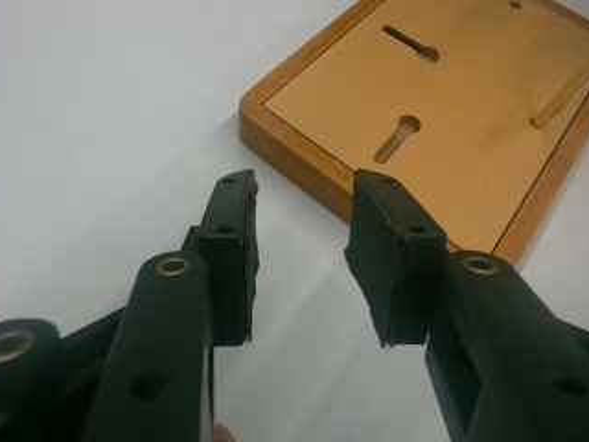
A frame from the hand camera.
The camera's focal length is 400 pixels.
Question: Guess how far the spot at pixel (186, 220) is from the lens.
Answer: 158 mm

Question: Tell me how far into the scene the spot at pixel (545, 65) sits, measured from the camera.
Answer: 194 mm

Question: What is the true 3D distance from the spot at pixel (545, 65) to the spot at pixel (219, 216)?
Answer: 188 mm

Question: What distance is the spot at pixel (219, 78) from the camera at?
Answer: 192 mm

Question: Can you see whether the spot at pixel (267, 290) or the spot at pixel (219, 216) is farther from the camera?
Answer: The spot at pixel (267, 290)

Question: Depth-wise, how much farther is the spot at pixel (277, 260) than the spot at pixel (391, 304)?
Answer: 74 mm

